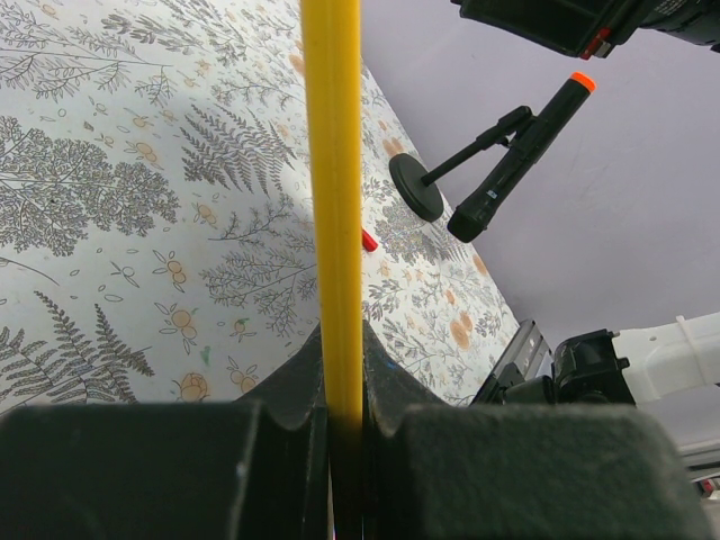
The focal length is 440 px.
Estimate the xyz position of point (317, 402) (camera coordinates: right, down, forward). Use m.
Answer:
(-0.007, 0.025, 0.087)

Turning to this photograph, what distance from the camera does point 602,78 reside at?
0.661 m

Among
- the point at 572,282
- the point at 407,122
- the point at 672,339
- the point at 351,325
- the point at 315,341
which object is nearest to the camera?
the point at 351,325

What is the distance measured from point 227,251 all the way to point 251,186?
0.273ft

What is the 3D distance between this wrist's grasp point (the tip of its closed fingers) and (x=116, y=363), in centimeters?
15.0

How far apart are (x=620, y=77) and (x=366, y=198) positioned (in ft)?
1.465

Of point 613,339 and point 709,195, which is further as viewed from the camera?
point 709,195

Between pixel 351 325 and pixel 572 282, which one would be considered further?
pixel 572 282

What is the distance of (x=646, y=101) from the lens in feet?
2.096

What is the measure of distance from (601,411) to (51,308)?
0.825ft

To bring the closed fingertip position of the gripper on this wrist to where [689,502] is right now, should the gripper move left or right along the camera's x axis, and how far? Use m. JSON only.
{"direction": "right", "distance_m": 0.025}

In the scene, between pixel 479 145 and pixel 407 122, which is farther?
pixel 407 122

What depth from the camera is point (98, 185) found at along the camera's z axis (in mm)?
272

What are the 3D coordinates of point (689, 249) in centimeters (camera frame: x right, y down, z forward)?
(50.3, -3.7, 64.8)

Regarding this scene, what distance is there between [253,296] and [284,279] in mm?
40

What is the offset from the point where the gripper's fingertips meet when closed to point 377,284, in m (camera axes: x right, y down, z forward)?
(0.029, -0.008, 0.315)

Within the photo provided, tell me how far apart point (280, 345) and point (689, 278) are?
654 mm

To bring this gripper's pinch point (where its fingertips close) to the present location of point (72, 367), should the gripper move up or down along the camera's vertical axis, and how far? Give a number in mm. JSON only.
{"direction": "down", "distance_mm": 28}

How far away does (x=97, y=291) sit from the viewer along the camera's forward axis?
0.240m

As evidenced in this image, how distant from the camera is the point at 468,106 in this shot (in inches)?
30.12

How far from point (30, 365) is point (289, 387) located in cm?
18.0

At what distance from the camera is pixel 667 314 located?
67.9 centimetres

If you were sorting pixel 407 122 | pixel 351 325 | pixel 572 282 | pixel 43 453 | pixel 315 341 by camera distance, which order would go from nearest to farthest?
pixel 43 453 → pixel 351 325 → pixel 315 341 → pixel 572 282 → pixel 407 122

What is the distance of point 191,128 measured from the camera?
36.1 centimetres

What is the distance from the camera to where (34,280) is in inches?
8.65

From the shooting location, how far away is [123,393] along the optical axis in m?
0.226

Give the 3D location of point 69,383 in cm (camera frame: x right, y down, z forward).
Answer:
(-13.6, 5.2, 21.0)
